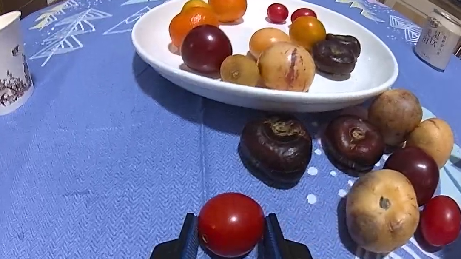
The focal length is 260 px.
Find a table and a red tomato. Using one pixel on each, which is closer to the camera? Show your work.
Table: pixel (64, 176), depth ≈ 14.4 cm
Red tomato: pixel (231, 225), depth ≈ 10.8 cm
Comparison: 10.8 < 14.4
Answer: red tomato
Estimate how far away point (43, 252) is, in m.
0.11
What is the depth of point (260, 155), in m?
0.14
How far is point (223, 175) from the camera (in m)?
0.15
